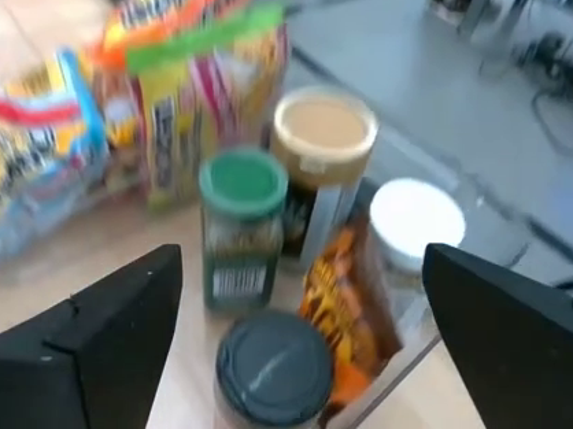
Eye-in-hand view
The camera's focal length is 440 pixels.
The approach depth from the fingertips to the orange packet is about 7 cm.
The approach depth from the fingertips to the tan-lidded jar at (322, 143) is about 14 cm.
The approach depth from the fingertips to the green-lidded jar at (244, 225) is about 10 cm.
The approach depth from the fingertips to the dark-lidded jar at (270, 368) is about 3 cm.
Aligning the TCP with the green-lidded jar at (244, 225) requires a shift to the left.
The in-plane displacement between the gripper axis and the orange packet amounts to 3 cm to the right and 6 cm down.
To face the dark-lidded jar at (270, 368) head-on, the arm should shift in its camera frame down.
